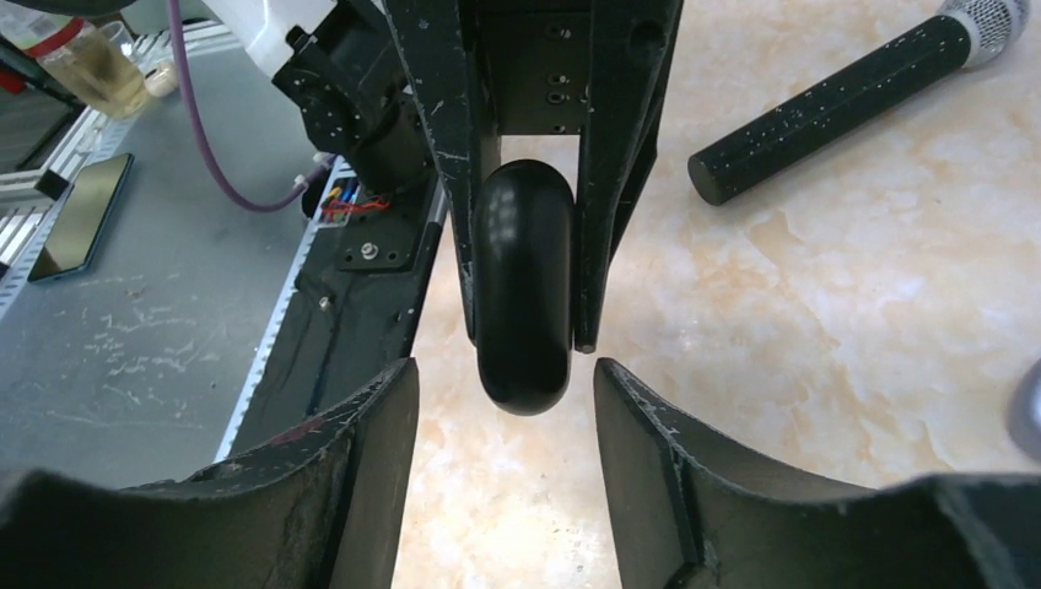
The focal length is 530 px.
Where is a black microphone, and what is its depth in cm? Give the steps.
Position in the image: (963, 37)
Endpoints: (847, 66), (874, 117)
Apparent span = sqrt((874 - 847)^2 + (117 - 66)^2) = 58 px
Actual span ≈ 3.8 cm
Distance from the camera = focal length * actual span / apparent span = 530 * 3.8 / 58 = 34.7 cm
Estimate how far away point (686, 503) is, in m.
0.072
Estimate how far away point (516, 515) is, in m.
0.304
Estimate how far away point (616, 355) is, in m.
0.336
